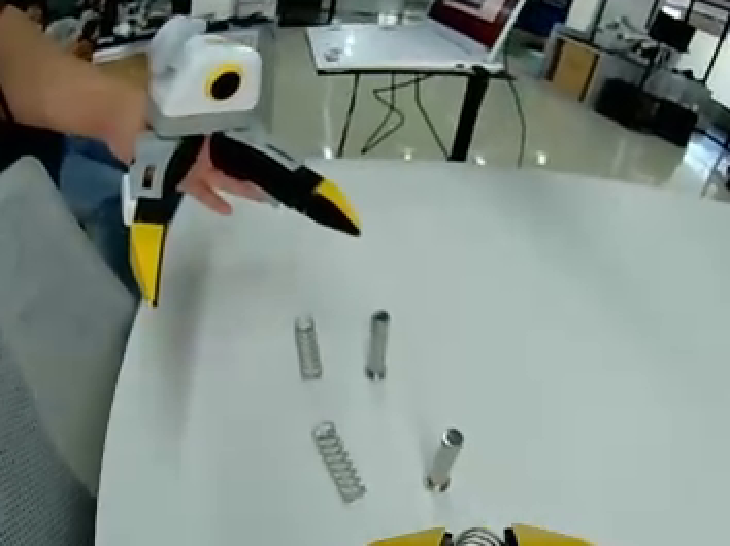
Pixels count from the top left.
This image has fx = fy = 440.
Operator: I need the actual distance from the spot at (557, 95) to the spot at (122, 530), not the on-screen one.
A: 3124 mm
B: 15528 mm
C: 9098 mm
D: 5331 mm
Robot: D
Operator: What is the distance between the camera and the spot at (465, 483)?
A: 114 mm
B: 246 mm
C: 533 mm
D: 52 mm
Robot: B
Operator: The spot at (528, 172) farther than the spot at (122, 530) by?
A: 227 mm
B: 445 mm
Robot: B
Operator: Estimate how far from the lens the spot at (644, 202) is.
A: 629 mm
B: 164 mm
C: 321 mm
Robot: A
